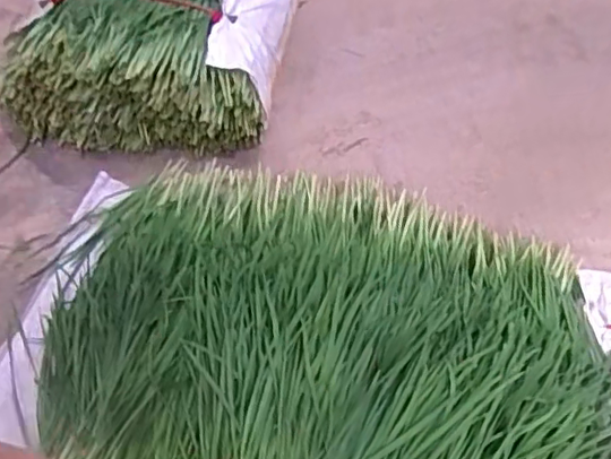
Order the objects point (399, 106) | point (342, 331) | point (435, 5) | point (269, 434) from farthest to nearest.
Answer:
point (435, 5) > point (399, 106) > point (342, 331) > point (269, 434)

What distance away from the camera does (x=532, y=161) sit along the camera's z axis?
1251mm

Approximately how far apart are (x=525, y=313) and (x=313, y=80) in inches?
27.01

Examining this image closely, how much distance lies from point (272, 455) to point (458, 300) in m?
0.339

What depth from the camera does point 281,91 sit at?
1340 millimetres

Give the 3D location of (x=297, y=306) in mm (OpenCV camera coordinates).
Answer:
(-11, 100, 825)

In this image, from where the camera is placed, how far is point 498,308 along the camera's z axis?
89.5cm

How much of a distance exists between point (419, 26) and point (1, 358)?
3.548 feet

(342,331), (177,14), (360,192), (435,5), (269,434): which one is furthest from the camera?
(435,5)

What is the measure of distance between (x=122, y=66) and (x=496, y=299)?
2.251 ft

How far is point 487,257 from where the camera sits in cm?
97.8

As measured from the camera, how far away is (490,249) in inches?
38.99

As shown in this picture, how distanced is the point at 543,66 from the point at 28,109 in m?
1.009

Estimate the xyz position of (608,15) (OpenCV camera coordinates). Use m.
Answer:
(0.660, -0.460, 1.507)

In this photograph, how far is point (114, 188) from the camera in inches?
45.40

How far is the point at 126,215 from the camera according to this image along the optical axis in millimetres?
1098

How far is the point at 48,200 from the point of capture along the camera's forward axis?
1.173 m

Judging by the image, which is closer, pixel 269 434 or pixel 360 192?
pixel 269 434

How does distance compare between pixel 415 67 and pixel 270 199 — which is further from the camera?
pixel 415 67

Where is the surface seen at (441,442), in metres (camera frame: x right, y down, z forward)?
(0.156, 0.244, 0.726)

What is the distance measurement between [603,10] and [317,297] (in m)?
1.087

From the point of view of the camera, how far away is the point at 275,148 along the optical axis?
127.3 cm

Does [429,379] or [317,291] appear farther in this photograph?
[317,291]
